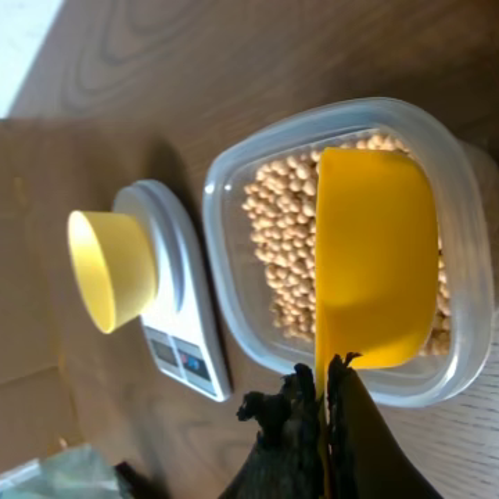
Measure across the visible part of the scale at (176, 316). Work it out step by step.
Actual size: about 22.0 cm
Opposite edges: (144, 181), (197, 390)
Size in the image = sqrt((197 - 144)^2 + (390 - 181)^2) = 216 px
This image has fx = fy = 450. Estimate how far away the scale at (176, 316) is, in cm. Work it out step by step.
Depth = focal length * actual size / size in the image = 450 * 22.0 / 216 = 45.8 cm
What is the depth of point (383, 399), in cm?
18.0
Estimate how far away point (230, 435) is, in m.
0.464
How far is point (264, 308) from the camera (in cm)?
26.1
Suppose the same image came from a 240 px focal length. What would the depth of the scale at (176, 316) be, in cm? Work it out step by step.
Depth = focal length * actual size / size in the image = 240 * 22.0 / 216 = 24.4 cm
